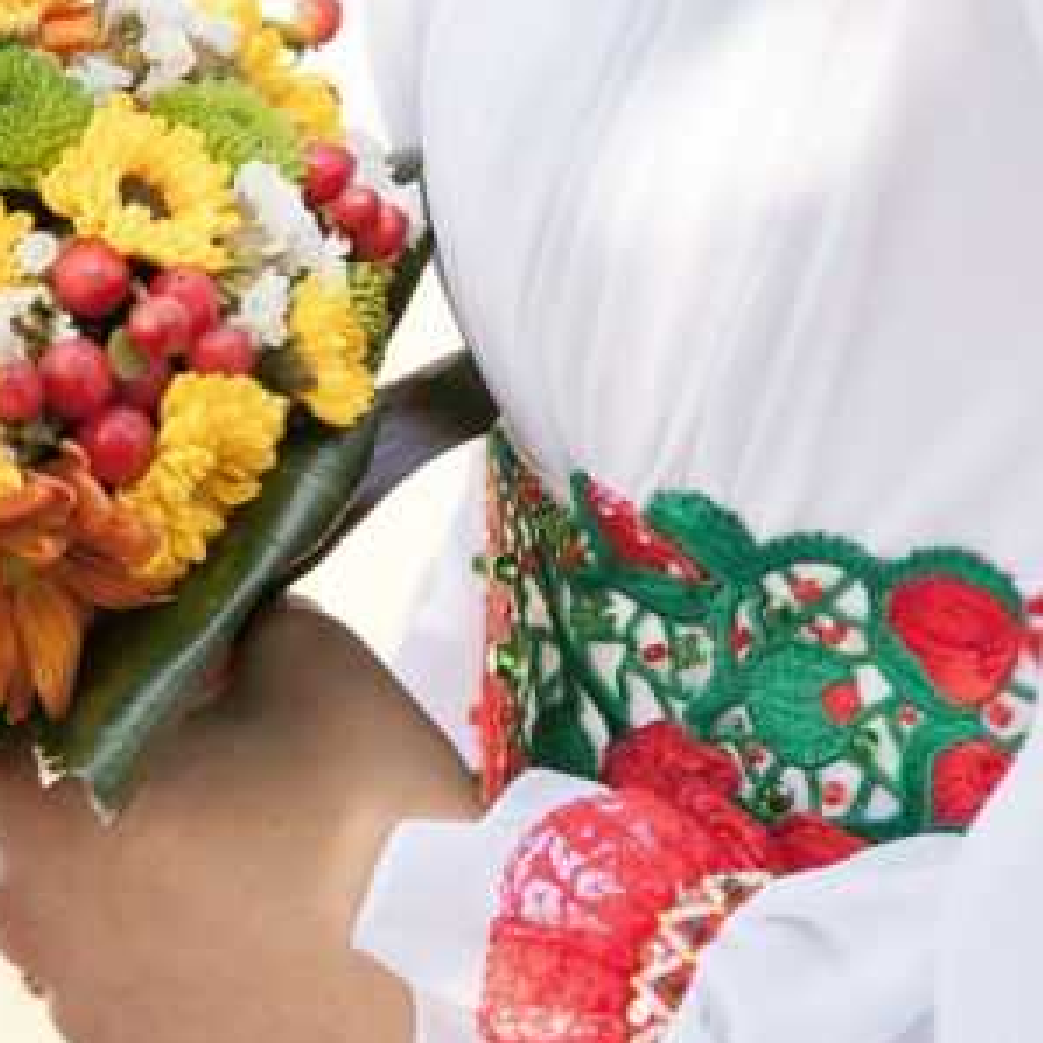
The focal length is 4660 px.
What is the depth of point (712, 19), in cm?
93.3
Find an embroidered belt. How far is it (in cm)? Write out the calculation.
Location: (754, 663)
Edges: (488, 593), (1027, 719)
Span in the image = √((1027 − 488)² + (719 − 593)²) = 554 px
True span ≈ 11.8 cm
Distance from the camera = focal length × true span ÷ span in the image = 4660 × 11.8 ÷ 554 = 99.3 cm
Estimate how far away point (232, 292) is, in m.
1.048
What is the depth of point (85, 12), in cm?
108.0
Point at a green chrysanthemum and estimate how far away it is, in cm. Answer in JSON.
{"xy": [8, 113], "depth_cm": 102.8}
